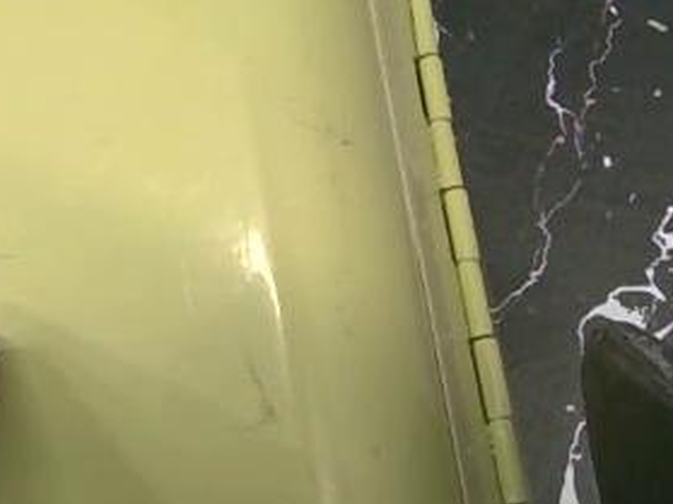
- farther from camera: the point at column 539, row 155 or the point at column 445, row 428?
= point at column 539, row 155
- Does the camera see the point at column 666, row 423 from a shorter distance than the point at column 348, row 432? True or false?
= True.
- Which lies at a shorter distance from the camera: the point at column 273, row 481 or the point at column 476, row 201?
= point at column 273, row 481
